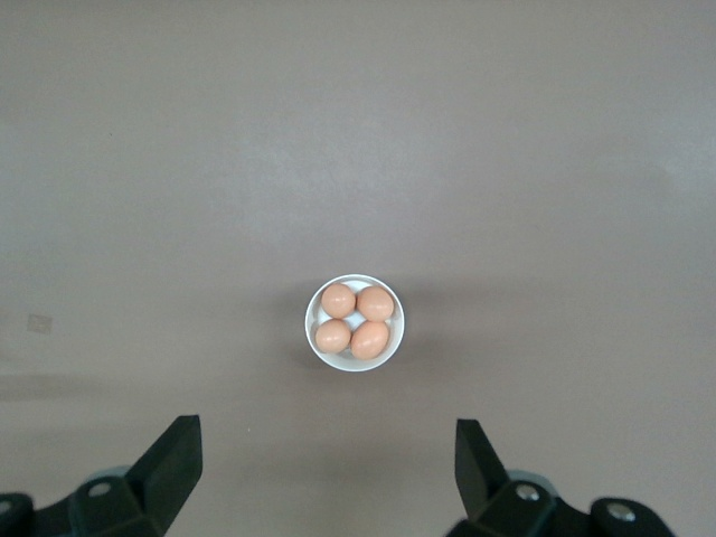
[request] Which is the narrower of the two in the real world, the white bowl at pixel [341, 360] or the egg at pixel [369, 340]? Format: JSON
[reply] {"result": "egg"}
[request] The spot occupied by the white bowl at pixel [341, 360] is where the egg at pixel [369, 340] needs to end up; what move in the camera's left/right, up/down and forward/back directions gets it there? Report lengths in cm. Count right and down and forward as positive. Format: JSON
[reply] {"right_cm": -3.4, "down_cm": 2.7, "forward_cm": 1.2}
